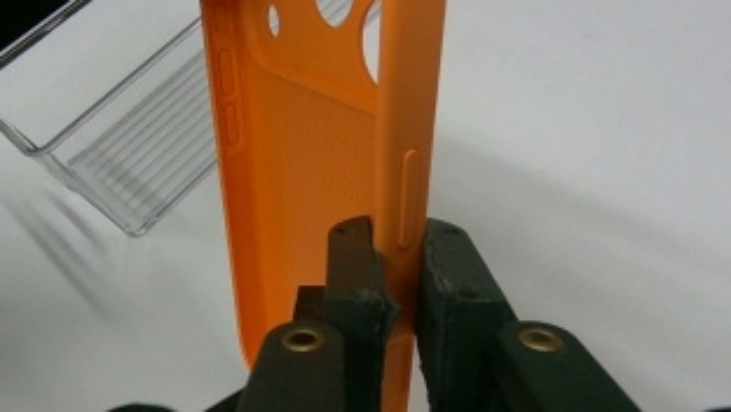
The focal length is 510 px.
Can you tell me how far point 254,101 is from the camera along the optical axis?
0.399ft

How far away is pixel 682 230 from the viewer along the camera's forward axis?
20.6 cm

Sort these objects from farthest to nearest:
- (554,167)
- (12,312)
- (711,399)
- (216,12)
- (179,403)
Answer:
1. (12,312)
2. (554,167)
3. (179,403)
4. (711,399)
5. (216,12)

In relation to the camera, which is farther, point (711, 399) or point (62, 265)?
point (62, 265)

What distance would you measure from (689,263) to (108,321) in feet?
0.844

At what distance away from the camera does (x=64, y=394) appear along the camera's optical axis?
0.226 metres

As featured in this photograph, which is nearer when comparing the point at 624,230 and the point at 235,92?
the point at 235,92

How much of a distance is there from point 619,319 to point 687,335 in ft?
0.073

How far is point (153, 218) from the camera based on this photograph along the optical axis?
0.274m

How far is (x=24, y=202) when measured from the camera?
30.7 centimetres

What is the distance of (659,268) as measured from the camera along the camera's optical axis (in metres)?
0.199

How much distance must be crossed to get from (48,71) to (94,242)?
0.613 feet

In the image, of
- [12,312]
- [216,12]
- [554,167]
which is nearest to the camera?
[216,12]

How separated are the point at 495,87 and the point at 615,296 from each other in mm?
126

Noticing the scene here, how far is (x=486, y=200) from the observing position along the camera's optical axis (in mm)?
235

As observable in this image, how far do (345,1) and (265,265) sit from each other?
24.9 centimetres

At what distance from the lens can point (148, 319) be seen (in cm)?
23.9

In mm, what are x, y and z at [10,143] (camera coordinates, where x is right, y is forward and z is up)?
(-245, 344, 43)

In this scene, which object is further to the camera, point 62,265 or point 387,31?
point 62,265

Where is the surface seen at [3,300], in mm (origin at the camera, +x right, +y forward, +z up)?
(-196, 267, -51)

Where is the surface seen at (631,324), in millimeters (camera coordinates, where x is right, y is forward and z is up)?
(99, 190, -44)

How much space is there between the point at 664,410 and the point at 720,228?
78 millimetres

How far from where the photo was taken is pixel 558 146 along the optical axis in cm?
24.2
